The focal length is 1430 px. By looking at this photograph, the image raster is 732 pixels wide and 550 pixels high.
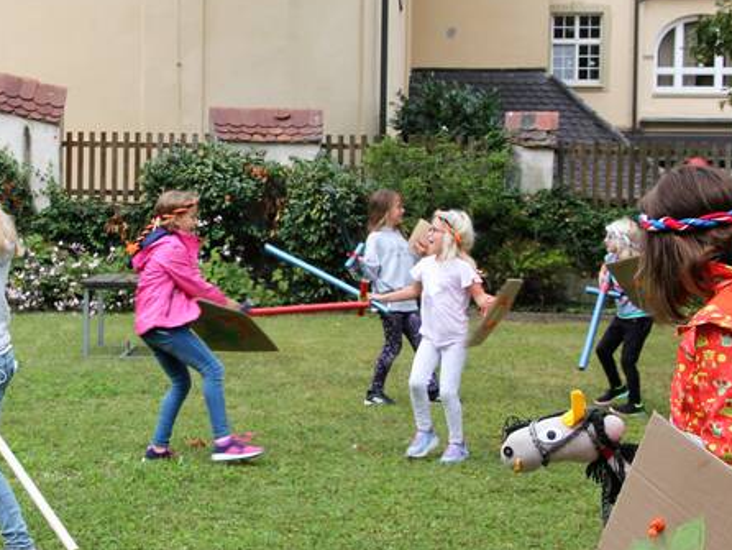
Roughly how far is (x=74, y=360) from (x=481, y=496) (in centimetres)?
587

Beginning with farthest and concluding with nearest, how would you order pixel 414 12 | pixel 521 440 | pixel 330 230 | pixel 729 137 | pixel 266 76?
pixel 729 137, pixel 414 12, pixel 266 76, pixel 330 230, pixel 521 440

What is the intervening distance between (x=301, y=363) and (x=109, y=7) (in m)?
8.69

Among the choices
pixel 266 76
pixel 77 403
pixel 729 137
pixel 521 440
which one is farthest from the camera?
pixel 729 137

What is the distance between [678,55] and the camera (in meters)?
44.9

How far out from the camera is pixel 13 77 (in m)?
18.1

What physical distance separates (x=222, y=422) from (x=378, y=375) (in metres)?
2.57

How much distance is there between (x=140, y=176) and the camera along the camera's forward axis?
18.2 m

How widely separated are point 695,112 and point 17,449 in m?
38.4

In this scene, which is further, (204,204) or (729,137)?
(729,137)

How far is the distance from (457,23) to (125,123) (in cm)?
939

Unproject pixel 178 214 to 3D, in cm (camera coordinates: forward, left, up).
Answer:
(874, 116, 37)

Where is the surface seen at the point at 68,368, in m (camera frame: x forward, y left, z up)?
(12.24, 2.58, -0.81)

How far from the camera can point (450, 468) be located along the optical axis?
8.66m

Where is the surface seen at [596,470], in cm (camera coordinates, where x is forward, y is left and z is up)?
(426, -67, -57)

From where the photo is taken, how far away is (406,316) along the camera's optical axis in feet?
36.3

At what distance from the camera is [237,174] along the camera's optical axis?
18008 mm

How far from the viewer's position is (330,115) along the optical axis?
21.6m

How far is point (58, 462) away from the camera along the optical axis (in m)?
8.45

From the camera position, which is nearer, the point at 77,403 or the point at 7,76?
the point at 77,403

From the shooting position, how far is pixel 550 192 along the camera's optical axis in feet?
62.7

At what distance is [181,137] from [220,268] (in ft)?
8.45

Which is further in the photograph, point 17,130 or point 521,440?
point 17,130
